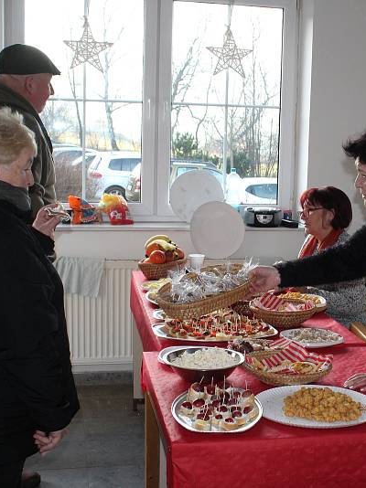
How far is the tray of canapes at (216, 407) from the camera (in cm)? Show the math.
Opposite edges: (170, 408), (262, 408)
Real size: about 23.1 cm
Size in the image = 262 - 170 = 92 px
Focal length: about 670 px
Distance from the camera = focal length * real size / size in the image = 670 * 23.1 / 92 = 168.2 cm
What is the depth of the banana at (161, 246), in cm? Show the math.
Opposite edges: (145, 251), (177, 246)
Real size: about 16.9 cm
Size in the image = sqrt((177 - 145)^2 + (251 - 246)^2) = 32 px
Distance from the camera = focal length * real size / size in the image = 670 * 16.9 / 32 = 353.8 cm
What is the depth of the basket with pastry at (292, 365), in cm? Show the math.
Opposite edges: (242, 365), (332, 358)
Real size: about 26.7 cm
Size in the image = sqrt((332 - 242)^2 + (365 - 358)^2) = 90 px
Distance from the camera = focal length * real size / size in the image = 670 * 26.7 / 90 = 198.8 cm
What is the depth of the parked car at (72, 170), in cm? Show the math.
Opposite edges: (65, 145), (65, 201)
Real size: about 35.4 cm
Size in the image = 201 - 145 = 56 px
Distance from the camera = focal length * real size / size in the image = 670 * 35.4 / 56 = 423.5 cm
